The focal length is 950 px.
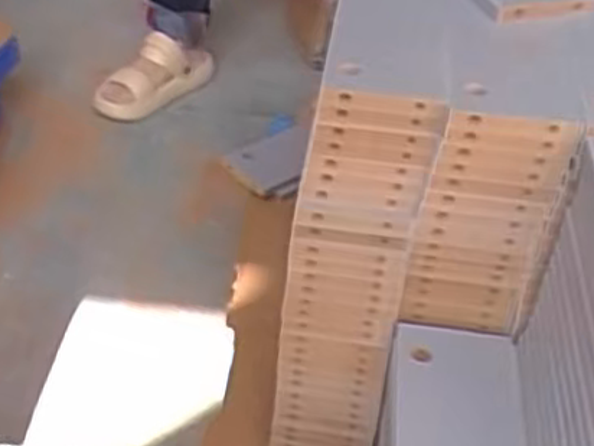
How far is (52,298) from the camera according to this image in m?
1.173

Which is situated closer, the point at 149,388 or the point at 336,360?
the point at 336,360

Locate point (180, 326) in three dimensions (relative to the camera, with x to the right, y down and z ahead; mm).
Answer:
(-141, 127, 1148)

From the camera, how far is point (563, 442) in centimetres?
68.8

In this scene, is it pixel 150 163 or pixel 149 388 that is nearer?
pixel 149 388

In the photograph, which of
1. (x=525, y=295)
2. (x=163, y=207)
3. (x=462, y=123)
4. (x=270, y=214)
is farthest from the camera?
(x=163, y=207)

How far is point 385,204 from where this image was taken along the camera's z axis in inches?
25.38

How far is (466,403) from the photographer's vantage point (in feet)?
2.321

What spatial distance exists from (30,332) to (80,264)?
0.135 metres

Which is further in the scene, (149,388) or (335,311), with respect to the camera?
(149,388)

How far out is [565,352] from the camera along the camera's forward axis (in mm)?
666

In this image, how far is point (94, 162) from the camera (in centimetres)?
144.1

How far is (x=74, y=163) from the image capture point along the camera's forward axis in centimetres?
144.0

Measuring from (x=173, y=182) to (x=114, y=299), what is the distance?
289 millimetres

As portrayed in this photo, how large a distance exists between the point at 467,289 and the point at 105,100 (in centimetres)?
91.9

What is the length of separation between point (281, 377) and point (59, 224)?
70.1 cm

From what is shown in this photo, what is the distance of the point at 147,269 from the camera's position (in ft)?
4.171

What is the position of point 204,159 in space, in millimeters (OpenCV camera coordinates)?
(-139, -94, 1409)

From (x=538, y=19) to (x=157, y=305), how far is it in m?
0.623

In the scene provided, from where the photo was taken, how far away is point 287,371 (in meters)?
0.733

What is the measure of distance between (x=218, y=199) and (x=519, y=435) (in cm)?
73.7

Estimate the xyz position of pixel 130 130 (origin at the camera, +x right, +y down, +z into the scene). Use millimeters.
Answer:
(-259, -143, 1462)

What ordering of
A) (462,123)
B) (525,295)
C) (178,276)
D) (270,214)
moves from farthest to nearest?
(178,276) > (270,214) > (525,295) > (462,123)
